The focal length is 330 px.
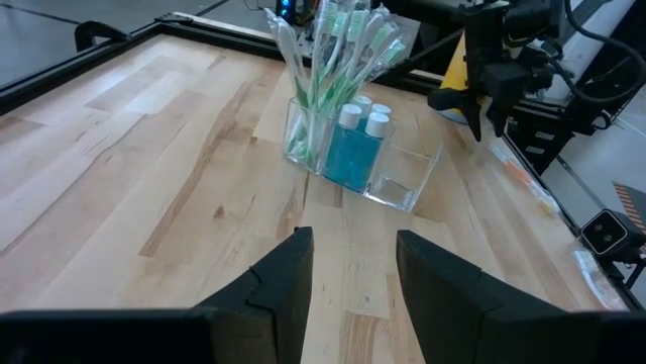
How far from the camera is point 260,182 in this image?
373mm

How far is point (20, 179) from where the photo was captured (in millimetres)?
309

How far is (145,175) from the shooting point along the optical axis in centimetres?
34.5

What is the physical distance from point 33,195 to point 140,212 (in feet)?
0.313

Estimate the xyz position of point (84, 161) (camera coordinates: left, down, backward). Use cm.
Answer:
(25.5, -2.5, -34.2)

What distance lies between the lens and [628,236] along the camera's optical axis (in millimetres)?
391

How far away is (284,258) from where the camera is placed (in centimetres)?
8.2

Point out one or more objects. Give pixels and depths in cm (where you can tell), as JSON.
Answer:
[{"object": "toothbrushes", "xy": [338, 46]}, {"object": "tubes", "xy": [355, 147], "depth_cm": 36.0}]

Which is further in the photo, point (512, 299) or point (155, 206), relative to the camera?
point (155, 206)

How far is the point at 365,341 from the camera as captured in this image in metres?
0.265

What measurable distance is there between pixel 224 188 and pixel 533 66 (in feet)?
1.572

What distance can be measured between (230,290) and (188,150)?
1.179ft

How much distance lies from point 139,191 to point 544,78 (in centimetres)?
56.9

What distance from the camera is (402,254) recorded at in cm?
9.8

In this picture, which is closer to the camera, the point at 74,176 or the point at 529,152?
the point at 74,176

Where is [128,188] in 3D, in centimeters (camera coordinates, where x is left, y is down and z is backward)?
(19.9, 0.3, -32.8)

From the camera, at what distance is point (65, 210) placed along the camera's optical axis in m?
0.294

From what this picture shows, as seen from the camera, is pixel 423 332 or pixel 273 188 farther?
pixel 273 188
